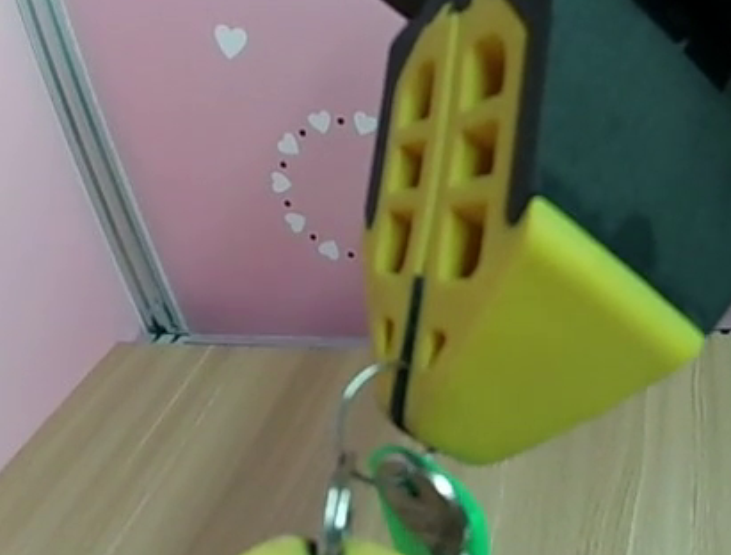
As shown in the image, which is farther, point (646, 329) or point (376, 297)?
point (376, 297)

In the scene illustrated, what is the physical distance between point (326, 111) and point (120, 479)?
398 millimetres

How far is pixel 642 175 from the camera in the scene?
0.289 feet

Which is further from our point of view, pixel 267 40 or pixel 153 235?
pixel 153 235

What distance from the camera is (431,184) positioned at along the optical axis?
0.106 meters

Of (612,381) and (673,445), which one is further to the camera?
(673,445)

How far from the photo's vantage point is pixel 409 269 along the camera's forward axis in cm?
10.8

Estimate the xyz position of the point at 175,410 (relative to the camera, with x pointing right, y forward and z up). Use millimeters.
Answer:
(-185, 712, -132)

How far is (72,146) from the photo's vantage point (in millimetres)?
813

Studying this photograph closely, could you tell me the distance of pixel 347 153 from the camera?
2.387 ft

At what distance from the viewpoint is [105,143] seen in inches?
32.12

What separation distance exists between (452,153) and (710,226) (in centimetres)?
3.7

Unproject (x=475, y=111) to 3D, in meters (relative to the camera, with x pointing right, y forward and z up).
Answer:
(0.015, 0.098, 0.022)

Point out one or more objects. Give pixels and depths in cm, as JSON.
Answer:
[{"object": "green key", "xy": [422, 516], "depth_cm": 10.1}]

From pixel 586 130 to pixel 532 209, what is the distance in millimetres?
12

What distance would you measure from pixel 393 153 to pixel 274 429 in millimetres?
563

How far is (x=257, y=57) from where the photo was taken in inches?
27.76

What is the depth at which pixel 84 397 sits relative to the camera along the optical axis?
0.770 meters
